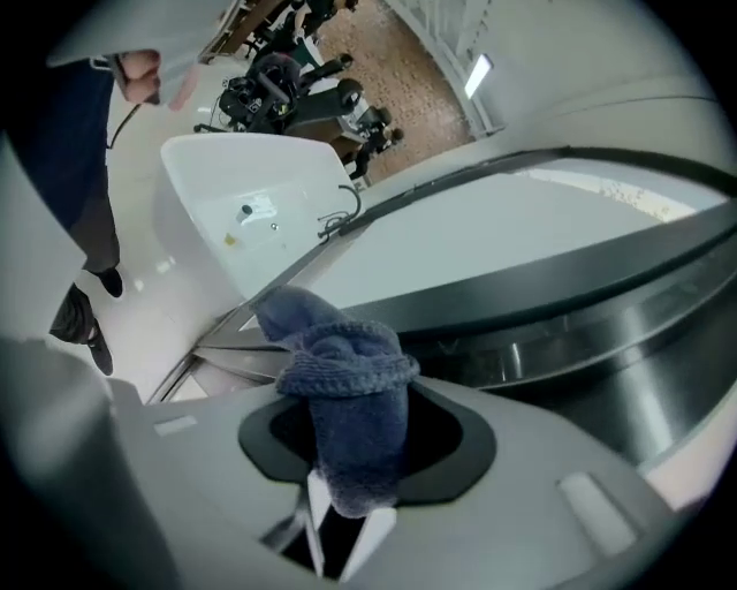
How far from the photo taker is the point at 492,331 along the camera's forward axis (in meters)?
0.115

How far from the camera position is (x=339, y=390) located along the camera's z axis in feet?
0.228

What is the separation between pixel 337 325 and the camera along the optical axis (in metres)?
0.091

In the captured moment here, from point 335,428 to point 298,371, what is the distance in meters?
0.034

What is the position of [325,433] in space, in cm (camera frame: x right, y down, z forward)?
(-2.2, 7.4, 7.1)

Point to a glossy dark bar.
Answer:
(552, 345)

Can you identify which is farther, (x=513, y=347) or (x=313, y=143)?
(x=313, y=143)

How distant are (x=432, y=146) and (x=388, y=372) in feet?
12.768

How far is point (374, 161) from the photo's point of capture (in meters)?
3.050

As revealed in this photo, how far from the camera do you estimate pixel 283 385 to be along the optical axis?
7.2 cm

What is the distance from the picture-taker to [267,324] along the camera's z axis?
0.099 m

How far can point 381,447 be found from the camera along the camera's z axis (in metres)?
0.070

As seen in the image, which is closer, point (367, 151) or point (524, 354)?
point (524, 354)

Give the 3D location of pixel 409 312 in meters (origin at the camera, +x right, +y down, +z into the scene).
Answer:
(0.039, 0.023, 0.165)

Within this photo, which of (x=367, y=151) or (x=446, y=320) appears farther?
(x=367, y=151)

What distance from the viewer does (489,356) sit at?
0.344ft

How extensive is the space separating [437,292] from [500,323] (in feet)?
0.227

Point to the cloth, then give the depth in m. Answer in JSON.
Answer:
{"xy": [340, 398], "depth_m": 0.071}
